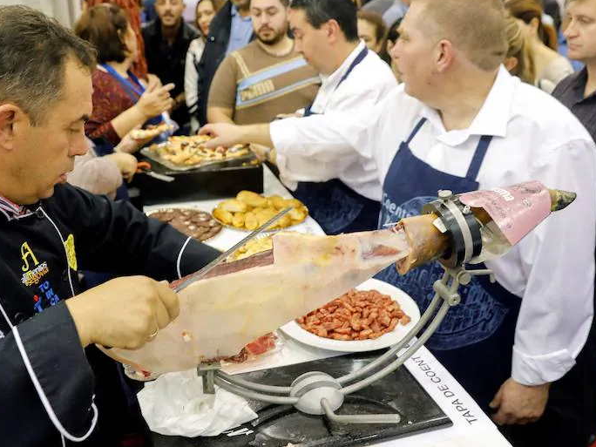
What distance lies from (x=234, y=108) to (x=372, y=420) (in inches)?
121

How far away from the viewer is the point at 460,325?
196 cm

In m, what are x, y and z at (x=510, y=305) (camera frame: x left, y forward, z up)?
(-0.70, 1.93, -0.27)

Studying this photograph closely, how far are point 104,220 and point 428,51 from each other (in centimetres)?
119

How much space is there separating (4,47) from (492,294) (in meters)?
1.56

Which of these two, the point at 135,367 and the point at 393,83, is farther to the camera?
the point at 393,83

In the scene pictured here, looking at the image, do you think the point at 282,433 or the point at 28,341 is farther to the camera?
the point at 282,433

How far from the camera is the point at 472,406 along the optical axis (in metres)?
1.48

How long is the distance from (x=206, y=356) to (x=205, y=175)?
5.91ft

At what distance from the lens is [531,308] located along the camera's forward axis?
71.2 inches

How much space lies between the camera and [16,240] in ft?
4.27

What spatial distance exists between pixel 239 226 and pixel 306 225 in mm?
314

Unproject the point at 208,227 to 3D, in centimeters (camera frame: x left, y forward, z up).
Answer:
(41, 261, -2)

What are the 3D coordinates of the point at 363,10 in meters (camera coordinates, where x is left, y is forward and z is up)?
(-0.58, 5.02, 1.86)

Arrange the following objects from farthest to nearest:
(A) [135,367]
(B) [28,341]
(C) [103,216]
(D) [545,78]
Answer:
(D) [545,78]
(C) [103,216]
(A) [135,367]
(B) [28,341]

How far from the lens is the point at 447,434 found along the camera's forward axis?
1.38 meters

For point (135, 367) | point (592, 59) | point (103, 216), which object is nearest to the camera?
point (135, 367)

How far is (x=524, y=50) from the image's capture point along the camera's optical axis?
325 centimetres

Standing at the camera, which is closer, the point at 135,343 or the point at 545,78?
the point at 135,343

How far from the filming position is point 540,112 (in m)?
1.81

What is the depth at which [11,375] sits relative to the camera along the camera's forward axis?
969mm

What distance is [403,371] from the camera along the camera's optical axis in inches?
61.0

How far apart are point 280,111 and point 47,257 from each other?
108 inches
